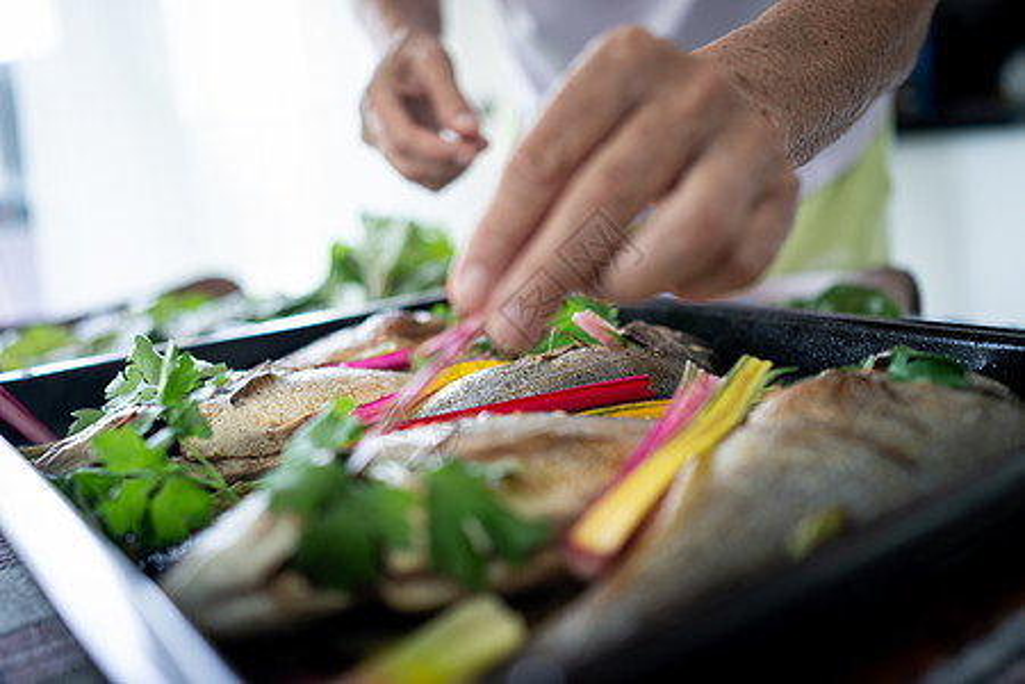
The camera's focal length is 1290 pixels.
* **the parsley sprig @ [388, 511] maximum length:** 0.090m
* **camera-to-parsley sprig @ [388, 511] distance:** 0.414m
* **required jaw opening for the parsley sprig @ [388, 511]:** 0.057m
